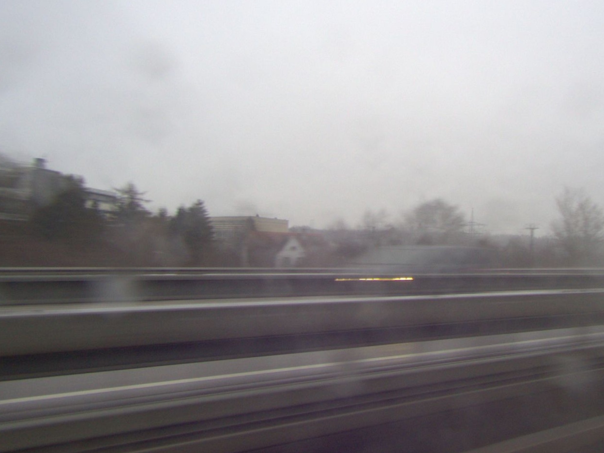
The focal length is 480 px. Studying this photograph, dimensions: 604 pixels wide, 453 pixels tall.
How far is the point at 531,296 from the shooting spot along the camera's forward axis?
12.3 feet

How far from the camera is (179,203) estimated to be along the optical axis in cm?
7815

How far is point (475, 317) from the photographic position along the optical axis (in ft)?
11.3

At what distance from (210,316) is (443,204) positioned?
5616cm

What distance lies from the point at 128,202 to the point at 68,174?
878 centimetres

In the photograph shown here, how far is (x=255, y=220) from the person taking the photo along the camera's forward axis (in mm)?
20995

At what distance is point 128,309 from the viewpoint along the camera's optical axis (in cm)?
301

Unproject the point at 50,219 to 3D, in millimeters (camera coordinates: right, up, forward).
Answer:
(-35606, 812, 72254)

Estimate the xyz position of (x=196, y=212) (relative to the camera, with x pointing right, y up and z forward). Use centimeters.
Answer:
(-1739, 213, 8228)

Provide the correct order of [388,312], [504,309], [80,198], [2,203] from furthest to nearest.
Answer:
[80,198] → [2,203] → [504,309] → [388,312]

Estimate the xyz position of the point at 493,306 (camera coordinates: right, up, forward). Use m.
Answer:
(1.48, -0.59, 3.52)

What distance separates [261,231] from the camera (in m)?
21.1

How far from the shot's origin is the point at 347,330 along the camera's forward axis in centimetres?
293

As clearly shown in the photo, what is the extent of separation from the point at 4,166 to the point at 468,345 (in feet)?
119

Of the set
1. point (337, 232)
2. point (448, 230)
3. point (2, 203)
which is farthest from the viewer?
point (337, 232)

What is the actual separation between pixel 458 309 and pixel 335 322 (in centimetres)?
104

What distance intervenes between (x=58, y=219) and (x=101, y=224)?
39.5m

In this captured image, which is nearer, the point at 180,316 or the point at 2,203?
the point at 180,316

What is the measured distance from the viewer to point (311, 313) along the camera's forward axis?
2908mm

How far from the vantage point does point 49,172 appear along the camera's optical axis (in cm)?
7667

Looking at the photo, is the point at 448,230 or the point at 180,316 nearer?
the point at 180,316

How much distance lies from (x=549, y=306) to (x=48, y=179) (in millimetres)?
83343

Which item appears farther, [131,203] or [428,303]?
[131,203]
